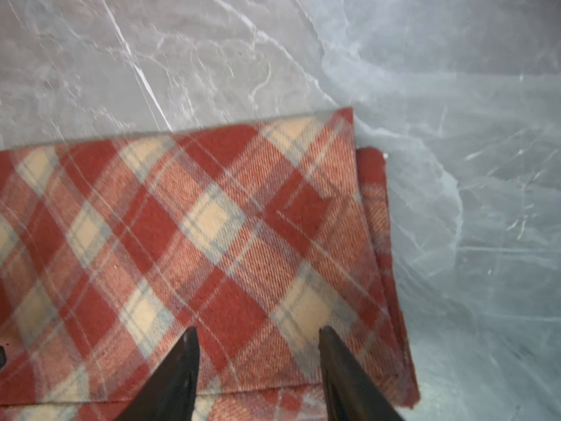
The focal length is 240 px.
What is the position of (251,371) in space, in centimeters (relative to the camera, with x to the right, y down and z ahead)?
(-1.9, 9.4, 15.0)

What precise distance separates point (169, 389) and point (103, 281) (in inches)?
6.99

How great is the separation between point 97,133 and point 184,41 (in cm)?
14.2

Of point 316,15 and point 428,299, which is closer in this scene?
point 428,299

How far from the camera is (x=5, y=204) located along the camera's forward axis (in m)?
0.221

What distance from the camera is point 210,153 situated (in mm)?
183

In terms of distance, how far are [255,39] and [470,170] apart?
0.222 metres

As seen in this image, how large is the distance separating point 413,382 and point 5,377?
0.333 metres

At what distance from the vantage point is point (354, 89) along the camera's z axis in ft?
0.690

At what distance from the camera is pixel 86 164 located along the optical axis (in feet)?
0.663

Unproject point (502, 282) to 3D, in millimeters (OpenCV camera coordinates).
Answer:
(141, 43, 167)

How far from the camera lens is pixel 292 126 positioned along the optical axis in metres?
0.174

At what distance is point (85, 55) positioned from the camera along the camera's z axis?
28.1cm

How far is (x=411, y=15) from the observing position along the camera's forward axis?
21.5cm

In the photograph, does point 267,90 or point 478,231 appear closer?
point 478,231

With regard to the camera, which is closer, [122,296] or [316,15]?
[122,296]

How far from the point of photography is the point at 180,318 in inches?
6.78

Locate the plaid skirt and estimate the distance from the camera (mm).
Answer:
(185, 237), 177 mm
